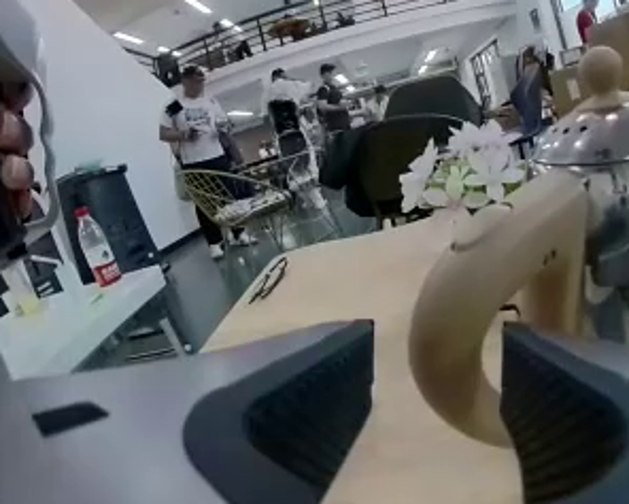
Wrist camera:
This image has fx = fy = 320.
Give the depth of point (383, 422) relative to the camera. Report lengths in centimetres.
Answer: 26.6
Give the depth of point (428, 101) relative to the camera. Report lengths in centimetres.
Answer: 110.3
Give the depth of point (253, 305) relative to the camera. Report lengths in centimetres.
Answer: 61.2
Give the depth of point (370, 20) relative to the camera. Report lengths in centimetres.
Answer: 508.2
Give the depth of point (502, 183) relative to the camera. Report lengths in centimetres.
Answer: 30.2
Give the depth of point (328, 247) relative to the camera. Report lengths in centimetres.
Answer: 73.9
